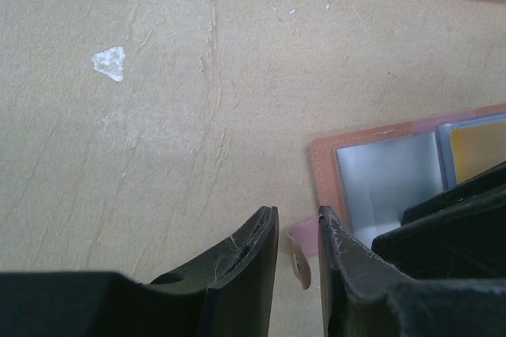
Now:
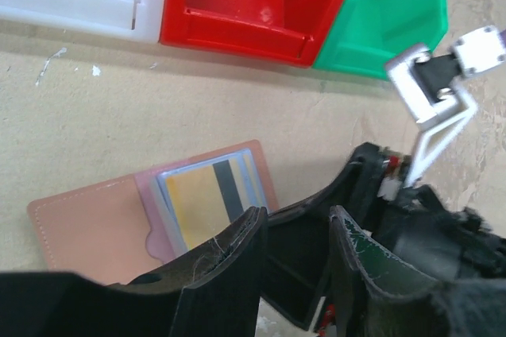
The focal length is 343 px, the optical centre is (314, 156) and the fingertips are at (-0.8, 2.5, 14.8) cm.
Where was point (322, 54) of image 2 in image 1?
out of view
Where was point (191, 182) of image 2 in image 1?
[479, 137]
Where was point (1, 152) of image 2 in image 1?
[291, 81]
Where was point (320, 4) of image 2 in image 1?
out of view
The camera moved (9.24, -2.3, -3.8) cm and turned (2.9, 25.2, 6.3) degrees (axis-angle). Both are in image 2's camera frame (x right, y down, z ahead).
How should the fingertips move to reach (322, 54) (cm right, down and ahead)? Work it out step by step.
Same point in image 1: out of view, so can't triangulate
Depth by eye ≈ 28.2 cm
Right of the camera = (x − centre x) × depth / focal length = (322 − 314) × 28.2 / 343 = 0.7 cm
Down from the camera = (y − centre y) × depth / focal length = (54 − 156) × 28.2 / 343 = -8.4 cm
From the fingertips = (right, down, depth) − fingertips = (0.7, -8.4, 28.2) − (-0.8, 2.5, 14.8) = (1.5, -10.9, 13.4) cm
Is that point where the fingertips would close? no
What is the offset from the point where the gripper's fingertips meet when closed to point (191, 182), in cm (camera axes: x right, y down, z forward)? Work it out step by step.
Same point in image 1: (479, 137)
Lens distortion: small
Without the rotation = (479, 137) rotated by (-2.9, -25.2, -6.3) degrees = (315, 147)
Disparity in x = 315 − 191 = 124 px
Pixels from centre = 315 − 314 = 1 px
Depth = (focal length × move right − pixels from centre × move ahead) / disparity = (343 × 9.24 − 1 × (-3.8)) / 124 = (3169.32 − (-3.8)) / 124 = 3173.12 / 124 = 25.6 cm
Right of the camera = (x − centre x) × depth / focal length = (191 − 314) × 25.6 / 343 = -9.2 cm
Down from the camera = (y − centre y) × depth / focal length = (182 − 156) × 25.6 / 343 = 1.9 cm
From the fingertips = (right, down, depth) − fingertips = (-9.2, 1.9, 25.6) − (-0.8, 2.5, 14.8) = (-8.4, -0.6, 10.8) cm
Is that point where the fingertips would close? no
